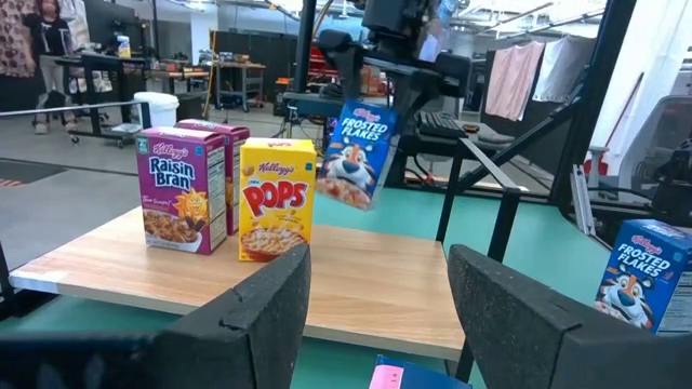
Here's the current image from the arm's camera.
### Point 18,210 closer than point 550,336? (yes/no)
No.

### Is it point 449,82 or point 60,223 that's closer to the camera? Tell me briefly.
It's point 449,82.

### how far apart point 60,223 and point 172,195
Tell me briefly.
Best guess: 2.06 m.

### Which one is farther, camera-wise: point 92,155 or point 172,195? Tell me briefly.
Looks like point 92,155.

